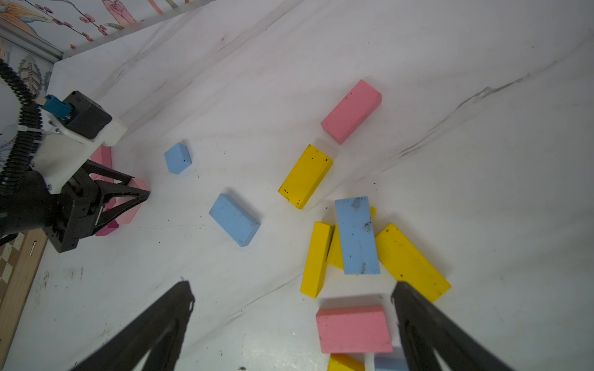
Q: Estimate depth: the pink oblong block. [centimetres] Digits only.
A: 18.1
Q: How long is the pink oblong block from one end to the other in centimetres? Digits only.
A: 5.9
